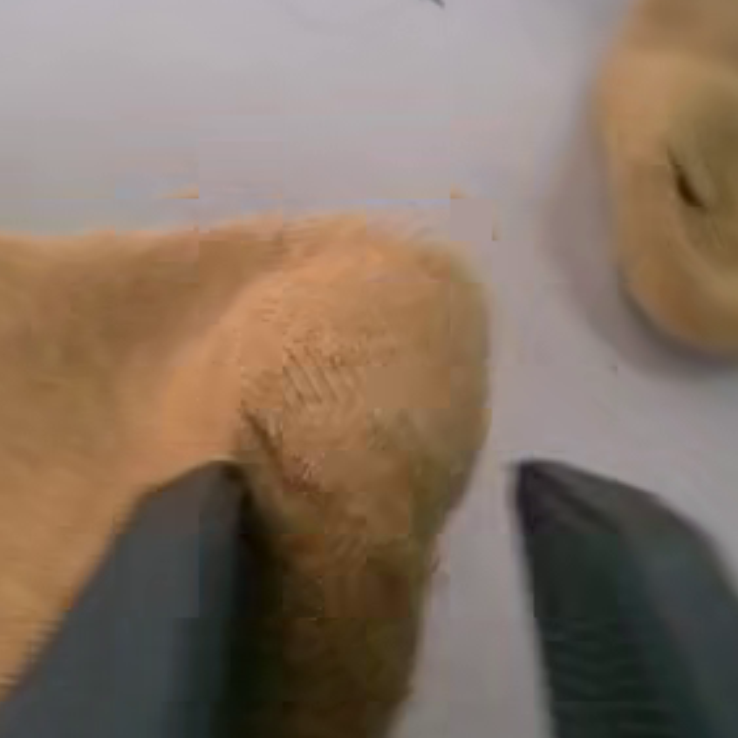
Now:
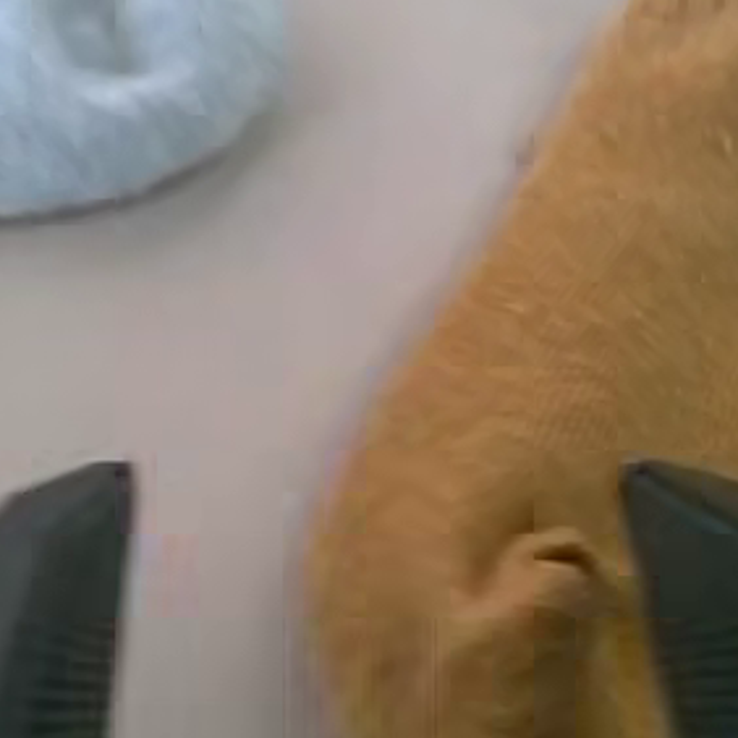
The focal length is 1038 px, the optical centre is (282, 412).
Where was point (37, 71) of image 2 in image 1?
out of view
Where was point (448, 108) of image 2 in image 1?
out of view
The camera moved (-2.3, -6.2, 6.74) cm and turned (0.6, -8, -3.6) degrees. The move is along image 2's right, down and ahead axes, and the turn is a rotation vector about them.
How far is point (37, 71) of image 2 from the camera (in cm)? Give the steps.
In image 1: out of view, so can't triangulate
Estimated depth ≈ 12.9 cm
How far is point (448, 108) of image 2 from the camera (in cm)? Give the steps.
In image 1: out of view, so can't triangulate
Estimated depth ≈ 15.5 cm
